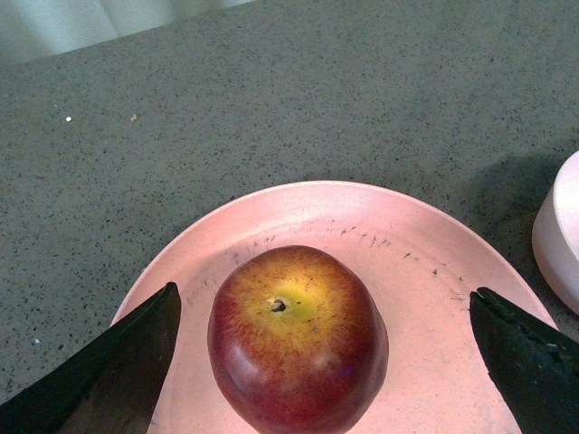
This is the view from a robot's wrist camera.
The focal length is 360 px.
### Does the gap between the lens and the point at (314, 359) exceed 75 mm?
Yep.

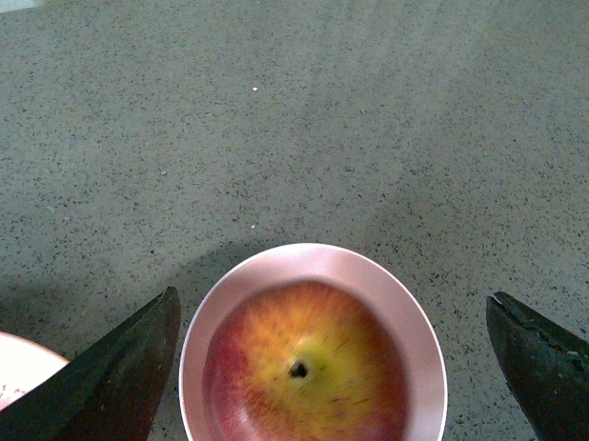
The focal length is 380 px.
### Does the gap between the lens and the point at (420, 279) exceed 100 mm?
Yep.

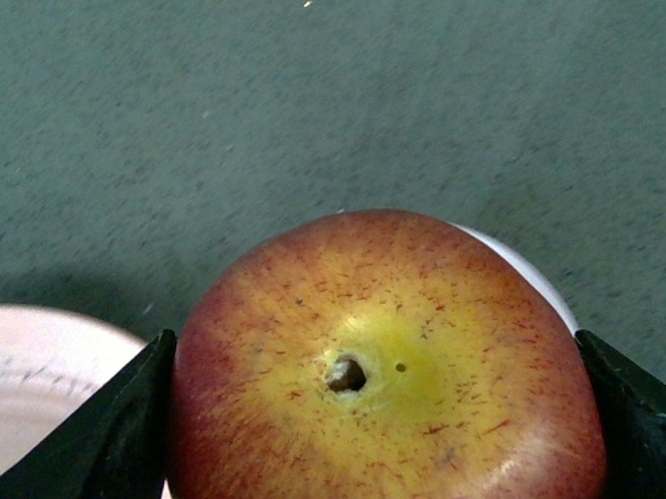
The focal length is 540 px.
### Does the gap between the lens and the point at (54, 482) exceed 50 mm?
Yep.

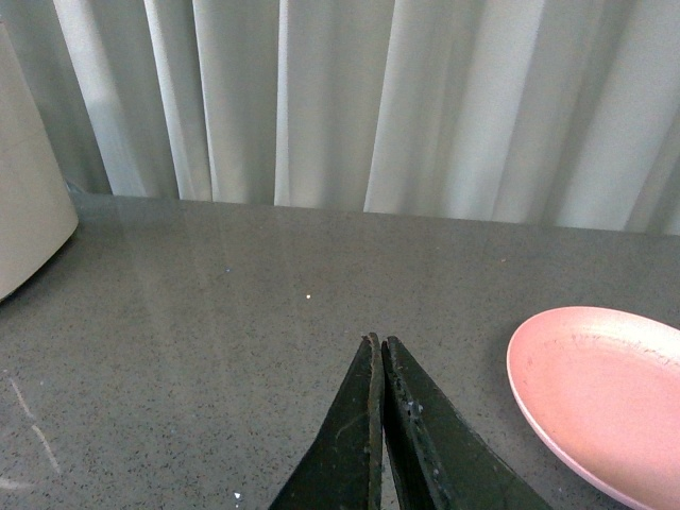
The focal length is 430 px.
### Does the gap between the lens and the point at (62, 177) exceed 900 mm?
Nope.

